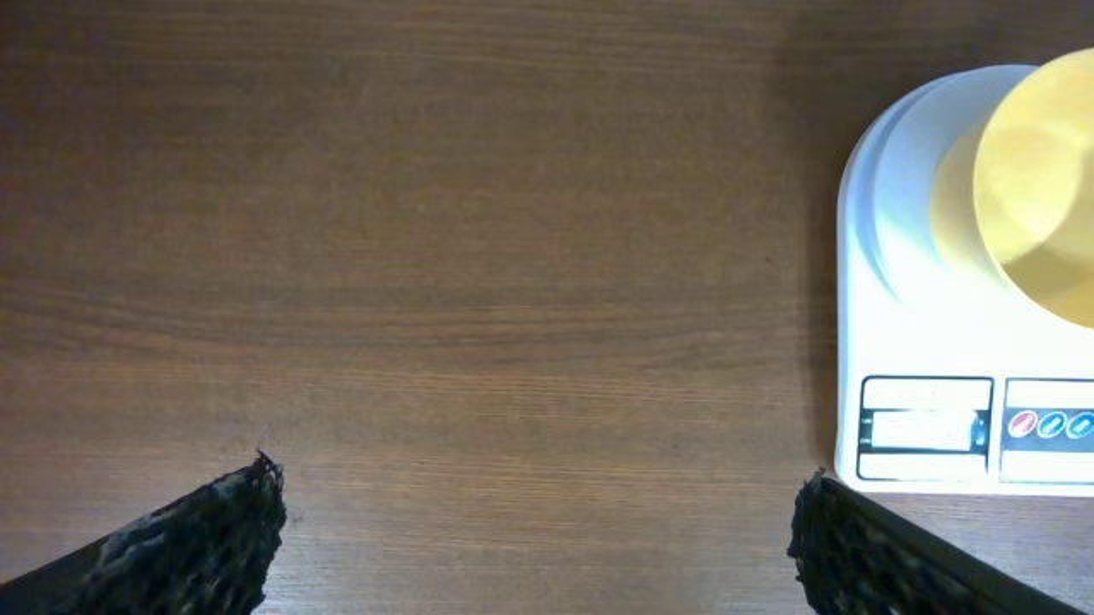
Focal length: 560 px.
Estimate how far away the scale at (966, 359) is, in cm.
29.1
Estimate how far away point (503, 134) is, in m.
0.318
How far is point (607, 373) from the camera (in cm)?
30.8
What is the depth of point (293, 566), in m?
0.304
